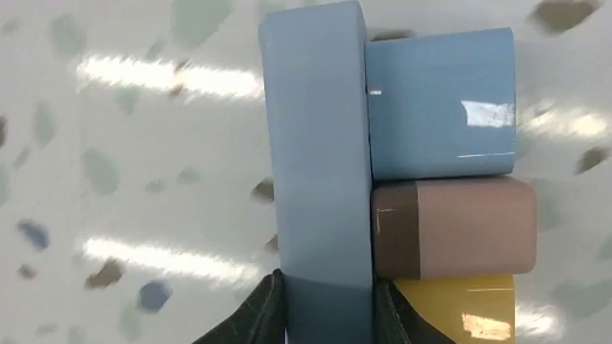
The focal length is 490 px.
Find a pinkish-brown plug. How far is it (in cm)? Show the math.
Pixel: (461, 227)
Edge pixels: (374, 232), (536, 224)
Apparent size = √((536 - 374)² + (232 - 224)²) = 162 px
Physical size ≈ 4.4 cm
Depth = focal length × physical size / apparent size = 490 × 4.4 / 162 = 13.3 cm
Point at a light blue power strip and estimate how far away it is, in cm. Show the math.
Pixel: (313, 150)
Edge pixels: (280, 263), (372, 259)
Apparent size = √((372 - 280)² + (263 - 259)²) = 92 px
Physical size ≈ 2.6 cm
Depth = focal length × physical size / apparent size = 490 × 2.6 / 92 = 13.8 cm
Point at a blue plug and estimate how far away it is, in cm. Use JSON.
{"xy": [443, 100], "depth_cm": 13.4}
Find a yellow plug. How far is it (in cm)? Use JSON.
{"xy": [455, 322], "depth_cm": 14.4}
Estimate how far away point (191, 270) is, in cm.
19.2
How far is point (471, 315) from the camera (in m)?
0.14
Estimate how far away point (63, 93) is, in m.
0.18
